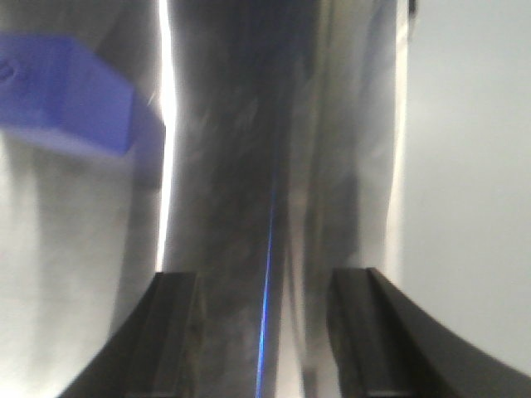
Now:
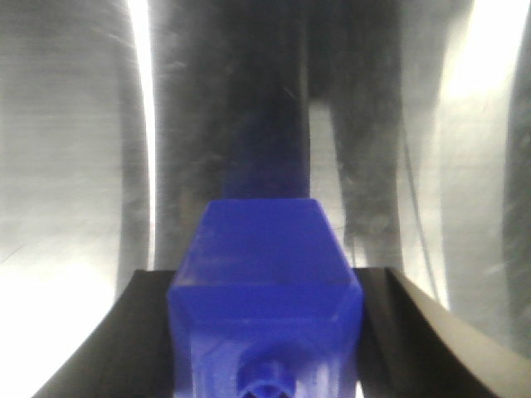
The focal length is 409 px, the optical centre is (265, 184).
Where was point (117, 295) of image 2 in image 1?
out of view
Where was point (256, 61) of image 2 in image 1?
[77, 12]
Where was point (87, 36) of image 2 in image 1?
out of view
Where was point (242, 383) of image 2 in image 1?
out of view
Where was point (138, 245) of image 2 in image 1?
out of view
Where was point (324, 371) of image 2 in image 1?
out of view
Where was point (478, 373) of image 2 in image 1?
on the gripper
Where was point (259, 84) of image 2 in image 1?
[76, 25]
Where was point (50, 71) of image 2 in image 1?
out of view
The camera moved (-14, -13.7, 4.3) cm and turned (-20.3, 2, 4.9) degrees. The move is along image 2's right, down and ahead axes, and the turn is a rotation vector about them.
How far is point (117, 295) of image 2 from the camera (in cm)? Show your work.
Same point in image 1: out of view, so can't triangulate
Depth ≈ 19.0 cm
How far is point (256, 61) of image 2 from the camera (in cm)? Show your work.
Same point in image 1: (77, 12)
Lens distortion: small
With the camera's turn undone = (77, 12) rotated by (20.3, -2, -4.9) degrees = (-17, -180)
Parallax in x = -17 − 256 = -273 px
Pixels from centre = -17 − 265 = -282 px
Depth = (focal length × move right − pixels from centre × move ahead) / parallax = (409 × (-14) − (-282) × 4.3) / (-273) = (-5726 − (-1212.6)) / (-273) = -4513.4 / (-273) = 16.5 cm
